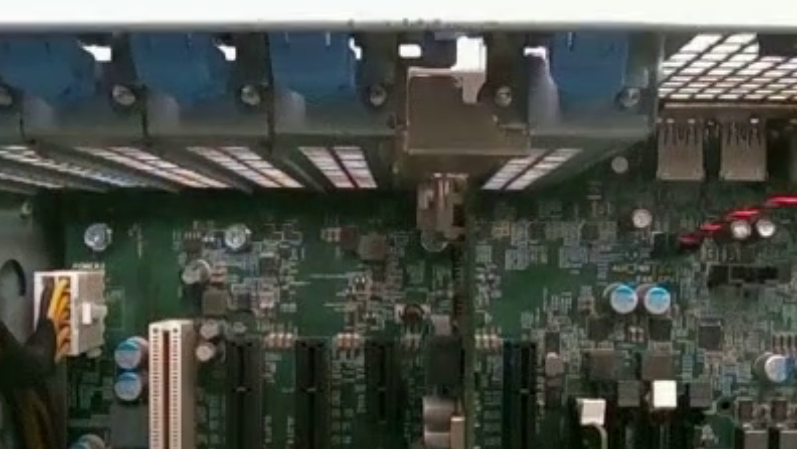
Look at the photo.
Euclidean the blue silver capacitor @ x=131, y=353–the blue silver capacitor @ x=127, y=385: 0.9 cm
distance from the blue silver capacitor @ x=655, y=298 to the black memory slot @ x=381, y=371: 8.3 cm
